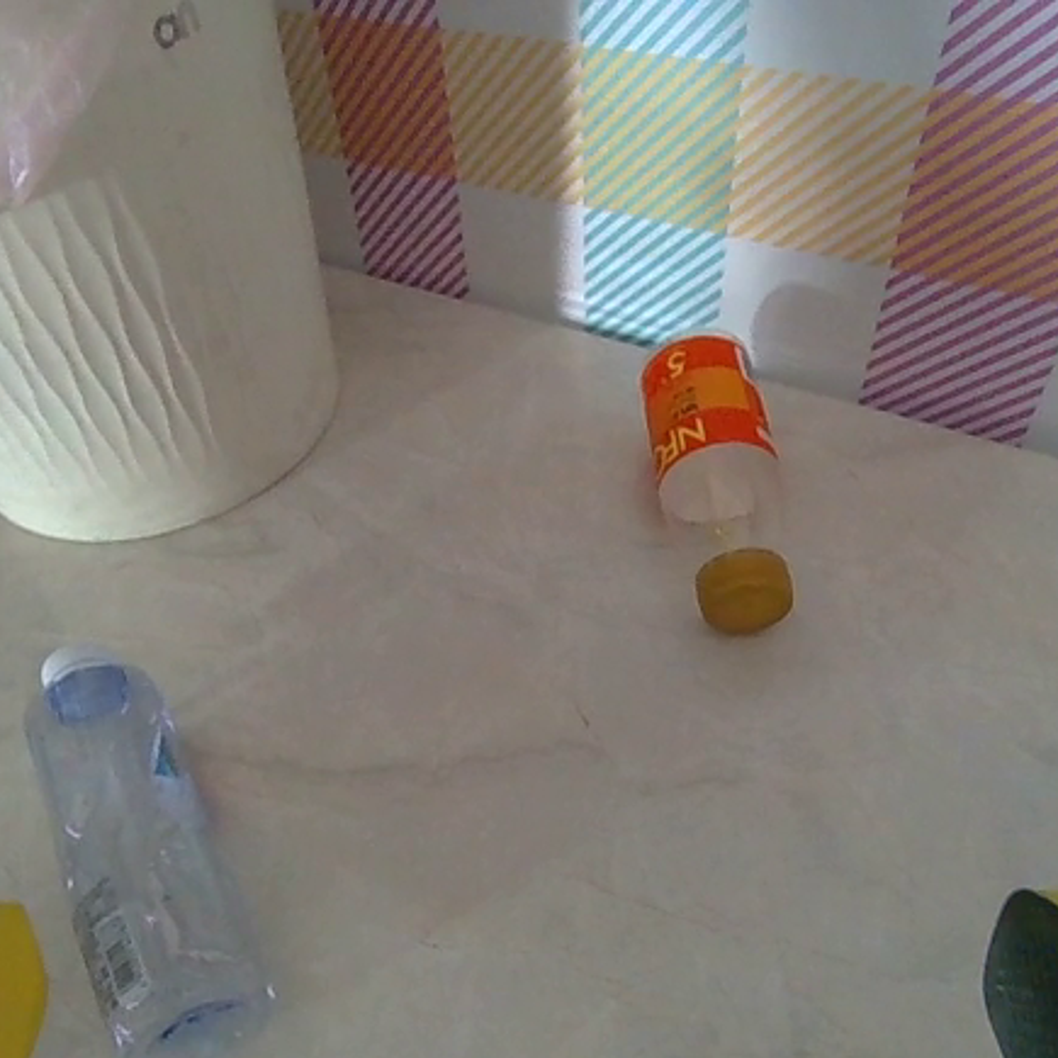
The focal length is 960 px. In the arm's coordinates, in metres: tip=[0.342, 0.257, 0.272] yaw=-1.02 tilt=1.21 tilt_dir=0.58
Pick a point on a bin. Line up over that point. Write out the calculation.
Bin: at (98, 341)
Going straight down, the gripper lands: below the picture
Error right in the picture ≈ -0.187 m
Error up in the picture ≈ 0.326 m
Picture right, in the arm's axes = (cos(yaw), sin(yaw)) = (cos(-1.02), sin(-1.02)) = (0.523, -0.852)
Picture up, in the arm's axes = (-sin(yaw), cos(yaw)) = (0.852, 0.523)
Move = error right * picture right + error up * picture up = -0.187 * (0.523, -0.852) + 0.326 * (0.852, 0.523) = (0.180, 0.330) m
Goal = tip + move = (0.342, 0.257) + (0.180, 0.330) = (0.522, 0.587) m
Distance to move = sqrt(0.180^2 + 0.330^2) = 0.376 m
Lined up already (within 0.02 m)? 0.376 >= 0.02, so no
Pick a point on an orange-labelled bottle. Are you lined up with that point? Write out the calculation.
Orange-labelled bottle: at (706, 434)
Going straight down, the gripper lands: below the picture
Error right in the picture ≈ 0.079 m
Error up in the picture ≈ 0.315 m
Picture right, in the arm's axes = (cos(yaw), sin(yaw)) = (cos(-1.02), sin(-1.02)) = (0.523, -0.852)
Picture up, in the arm's axes = (-sin(yaw), cos(yaw)) = (0.852, 0.523)
Move = error right * picture right + error up * picture up = 0.079 * (0.523, -0.852) + 0.315 * (0.852, 0.523) = (0.310, 0.097) m
Goal = tip + move = (0.342, 0.257) + (0.310, 0.097) = (0.652, 0.354) m
Distance to move = sqrt(0.310^2 + 0.097^2) = 0.325 m
Lined up (within 0.02 m)? 0.325 >= 0.02, so no
